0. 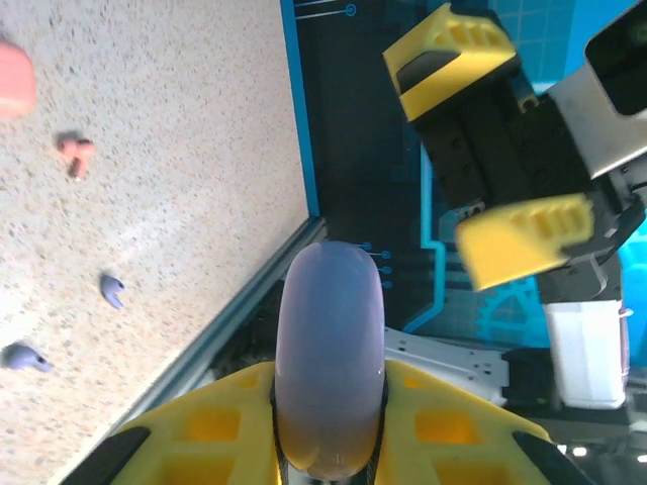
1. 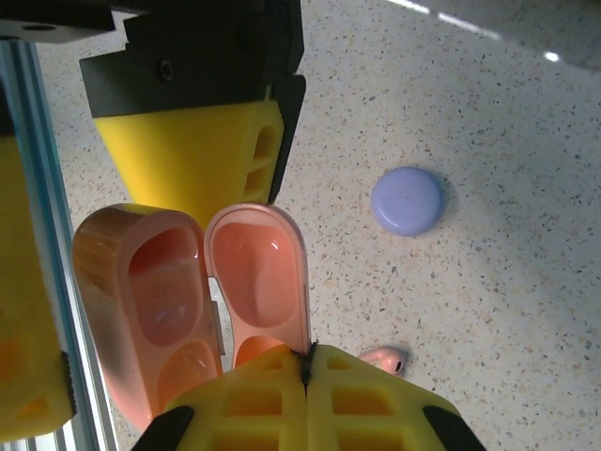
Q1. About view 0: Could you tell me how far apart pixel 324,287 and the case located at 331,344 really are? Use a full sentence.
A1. The straight-line distance between pixel 324,287 and the case located at 331,344 is 10mm.

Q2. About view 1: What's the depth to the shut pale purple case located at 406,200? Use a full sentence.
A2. The camera is separated from the shut pale purple case located at 406,200 by 249mm.

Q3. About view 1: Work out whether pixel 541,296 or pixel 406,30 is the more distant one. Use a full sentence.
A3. Checking pixel 541,296 against pixel 406,30, the farther from the camera turns out to be pixel 406,30.

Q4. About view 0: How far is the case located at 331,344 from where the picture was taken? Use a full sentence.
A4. The camera depth at the case located at 331,344 is 66mm.

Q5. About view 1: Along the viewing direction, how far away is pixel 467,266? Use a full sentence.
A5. The range from the camera to pixel 467,266 is 249mm.

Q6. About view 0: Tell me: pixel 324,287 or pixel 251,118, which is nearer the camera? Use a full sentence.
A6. Out of pixel 324,287 and pixel 251,118, closest to the camera is pixel 324,287.

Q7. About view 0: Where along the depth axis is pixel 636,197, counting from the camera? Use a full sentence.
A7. The camera sees pixel 636,197 at a depth of 245mm.

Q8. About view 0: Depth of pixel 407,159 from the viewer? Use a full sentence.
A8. Pixel 407,159 is at a depth of 703mm.

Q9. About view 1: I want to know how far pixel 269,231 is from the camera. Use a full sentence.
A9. Looking through the camera, pixel 269,231 is about 83mm away.

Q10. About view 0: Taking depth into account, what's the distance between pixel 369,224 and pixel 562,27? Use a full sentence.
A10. The straight-line distance between pixel 369,224 and pixel 562,27 is 434mm.

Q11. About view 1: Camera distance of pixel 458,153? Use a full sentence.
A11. Pixel 458,153 sits 266mm from the camera.

